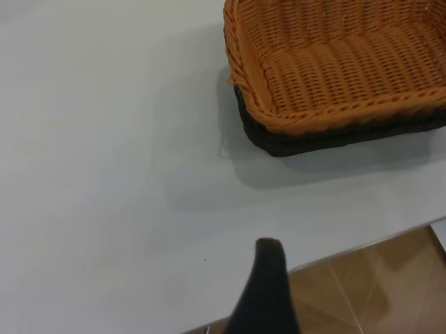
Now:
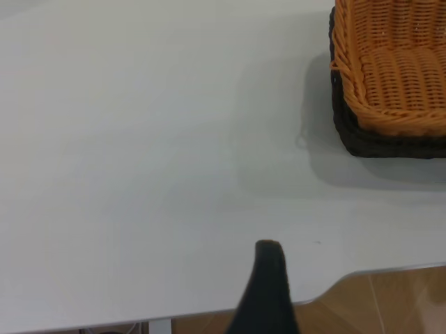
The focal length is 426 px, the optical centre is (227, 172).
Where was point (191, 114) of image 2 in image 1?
[110, 147]
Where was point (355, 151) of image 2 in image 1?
[273, 153]
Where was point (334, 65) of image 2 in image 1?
[233, 79]
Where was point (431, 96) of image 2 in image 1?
[331, 89]
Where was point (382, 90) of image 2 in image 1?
[286, 92]
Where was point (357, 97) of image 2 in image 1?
[258, 106]
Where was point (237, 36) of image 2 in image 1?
[142, 61]
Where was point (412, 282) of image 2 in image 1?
[368, 256]
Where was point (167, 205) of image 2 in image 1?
[102, 244]
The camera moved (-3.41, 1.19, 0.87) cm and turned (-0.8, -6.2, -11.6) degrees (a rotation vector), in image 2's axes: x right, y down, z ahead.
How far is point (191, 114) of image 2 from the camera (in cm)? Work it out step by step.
Match in image 1: (110, 147)
Lens distortion: small
Corrected for the turn = (110, 147) rotated by (0.8, 6.2, 11.6) degrees = (166, 124)
Disparity in x = 166 - 191 = -25 px
Pixels from centre = 166 - 227 = -61 px
Depth = (focal length · move right - pixels from centre · move ahead) / disparity = (426 · (-3.41) - (-61) · 0.87) / (-25) = (-1452.66 - (-53.07)) / (-25) = -1399.59 / (-25) = 56.0 cm
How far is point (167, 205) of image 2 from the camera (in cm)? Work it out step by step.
Match in image 1: (102, 244)
Lens distortion: small
Corrected for the turn = (102, 244) rotated by (0.8, 6.2, 11.6) degrees = (140, 215)
Disparity in x = 140 - 167 = -27 px
Pixels from centre = 140 - 227 = -87 px
Depth = (focal length · move right - pixels from centre · move ahead) / disparity = (426 · (-3.41) - (-87) · 0.87) / (-27) = (-1452.66 - (-75.69)) / (-27) = -1376.97 / (-27) = 51.0 cm
